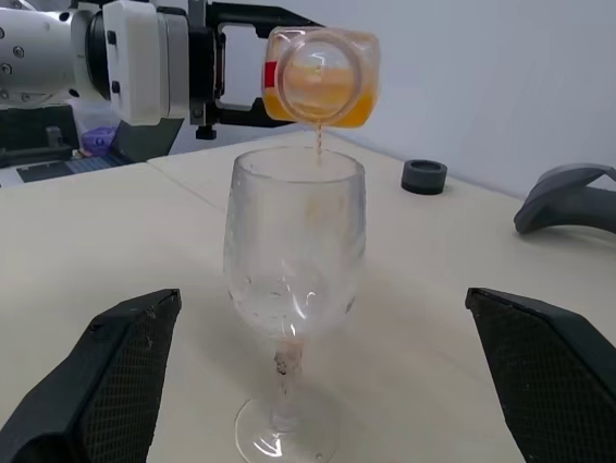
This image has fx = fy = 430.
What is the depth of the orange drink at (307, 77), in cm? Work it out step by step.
Actual size ~ 5.7 cm
Opposite edges: (262, 77), (378, 77)
Size in pixels = 378 - 262 = 116 px
Depth = focal length * actual size / size in pixels = 430 * 5.7 / 116 = 21.1 cm
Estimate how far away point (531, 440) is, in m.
0.077
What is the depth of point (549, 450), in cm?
7.2
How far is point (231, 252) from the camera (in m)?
0.200
